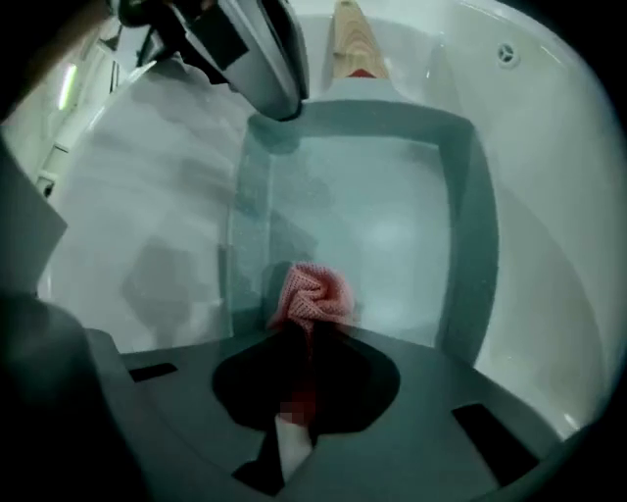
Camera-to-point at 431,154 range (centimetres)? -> 8.8
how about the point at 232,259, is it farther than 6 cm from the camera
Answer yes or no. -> Yes.
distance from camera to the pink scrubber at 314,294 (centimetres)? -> 10.5
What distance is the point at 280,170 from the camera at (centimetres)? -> 11.3
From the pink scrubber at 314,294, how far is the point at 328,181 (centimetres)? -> 8.5
